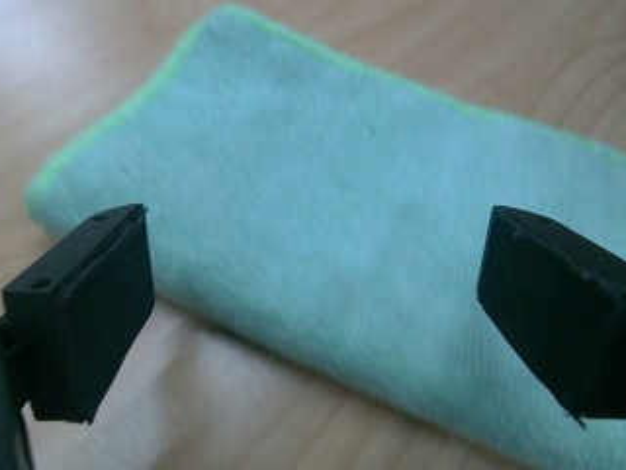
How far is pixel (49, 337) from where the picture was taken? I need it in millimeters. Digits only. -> 64
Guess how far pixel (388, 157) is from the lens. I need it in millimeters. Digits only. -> 163
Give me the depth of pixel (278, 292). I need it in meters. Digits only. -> 0.130
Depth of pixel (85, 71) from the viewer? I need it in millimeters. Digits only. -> 170
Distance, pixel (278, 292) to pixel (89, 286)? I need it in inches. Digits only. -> 2.6
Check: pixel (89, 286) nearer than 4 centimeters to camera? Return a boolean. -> false
